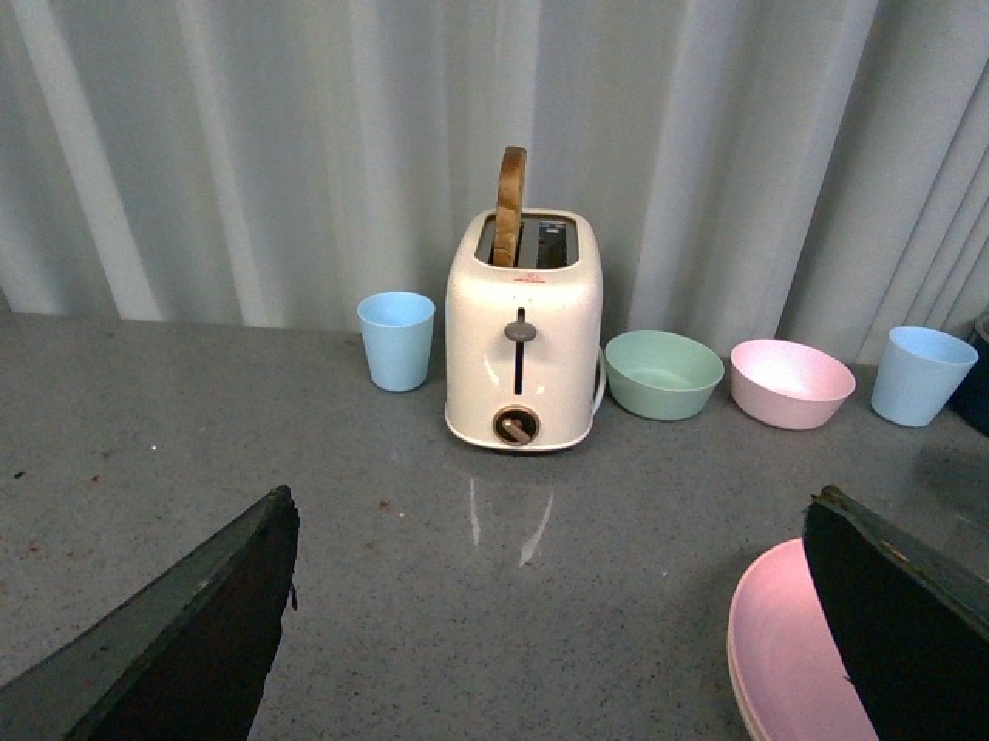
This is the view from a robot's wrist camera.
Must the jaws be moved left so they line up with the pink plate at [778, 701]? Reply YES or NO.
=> NO
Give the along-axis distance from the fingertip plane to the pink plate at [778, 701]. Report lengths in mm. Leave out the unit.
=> 134
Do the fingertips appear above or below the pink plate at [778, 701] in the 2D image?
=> above
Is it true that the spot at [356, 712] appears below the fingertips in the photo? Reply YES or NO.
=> YES
